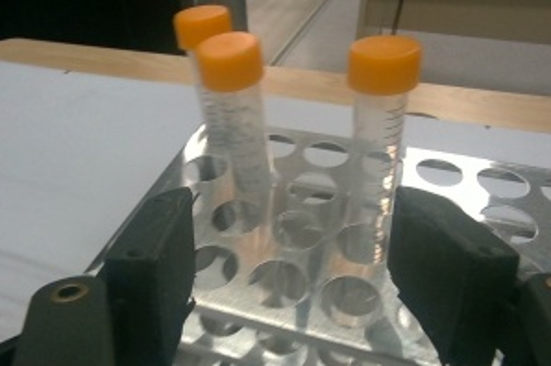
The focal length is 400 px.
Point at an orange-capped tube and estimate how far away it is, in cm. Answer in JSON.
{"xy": [228, 52], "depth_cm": 12.1}
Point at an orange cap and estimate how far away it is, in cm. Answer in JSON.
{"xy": [385, 56], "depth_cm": 11.3}
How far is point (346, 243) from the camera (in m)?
0.138
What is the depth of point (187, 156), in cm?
17.8
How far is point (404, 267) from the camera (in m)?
0.093
